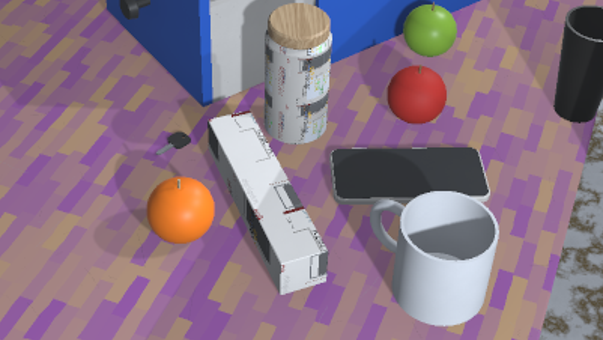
Q: Any idea how far the mug at column 447, row 238 is from the spot at pixel column 352, row 190? (Unit: mm) Roughly is fine. Return JSON.
A: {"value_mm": 113}
Q: Any idea how far the jar at column 296, row 72 is from the phone at column 405, row 173? (Unit: mm) Roughly is fine. Return JSON.
A: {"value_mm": 148}
Q: Any idea how far the spot at pixel column 575, row 47 is from the cup at column 588, row 60? (Unit: mm) Roughly is fine. Return JSON.
A: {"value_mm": 19}
Q: Any idea how far the spot at pixel column 375, row 26 is from the spot at pixel column 426, row 245? (Unit: mm) Roughly is fine. Return JSON.
A: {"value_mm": 322}
Q: Any idea how far the spot at pixel column 447, row 280 is from the spot at pixel column 118, row 14? (Unit: mm) Roughly is fine. Return JSON.
A: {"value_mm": 539}
